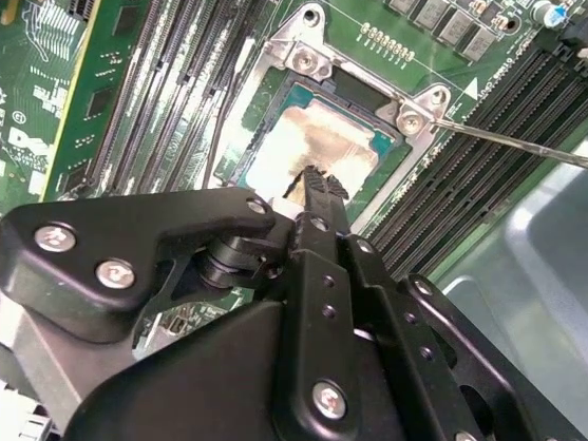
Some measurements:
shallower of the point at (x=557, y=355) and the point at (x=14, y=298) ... the point at (x=14, y=298)
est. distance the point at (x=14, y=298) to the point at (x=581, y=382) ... 16 cm
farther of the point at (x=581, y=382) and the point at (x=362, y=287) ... the point at (x=581, y=382)
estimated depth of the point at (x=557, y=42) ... 14 cm
